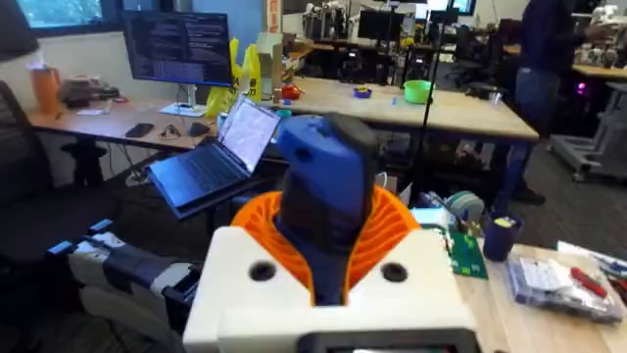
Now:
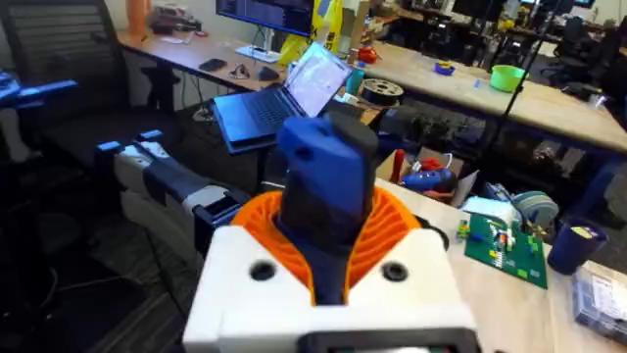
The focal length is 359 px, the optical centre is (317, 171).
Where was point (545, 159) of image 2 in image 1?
[466, 156]
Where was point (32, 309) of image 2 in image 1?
out of view
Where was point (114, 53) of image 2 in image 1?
[27, 137]
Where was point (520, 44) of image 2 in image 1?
[422, 60]
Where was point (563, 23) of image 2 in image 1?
[454, 31]
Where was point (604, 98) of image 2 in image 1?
[500, 94]
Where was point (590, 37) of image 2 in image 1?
[478, 41]
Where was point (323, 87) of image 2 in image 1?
[258, 136]
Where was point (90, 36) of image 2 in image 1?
[0, 124]
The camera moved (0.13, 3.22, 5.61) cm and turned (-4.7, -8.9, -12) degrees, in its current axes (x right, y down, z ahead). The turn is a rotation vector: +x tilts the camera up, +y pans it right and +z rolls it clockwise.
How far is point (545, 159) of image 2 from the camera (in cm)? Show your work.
Same point in image 1: (466, 156)
Lens distortion: small
Corrected for the turn = (466, 156) rotated by (4.7, 8.9, 12) degrees = (540, 164)
Shift in x = 540 - 545 = -5 px, too small to triangulate
Estimated depth ≈ 231.7 cm
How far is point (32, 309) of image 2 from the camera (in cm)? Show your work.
Same point in image 1: out of view, so can't triangulate
Estimated depth ≈ 131.2 cm
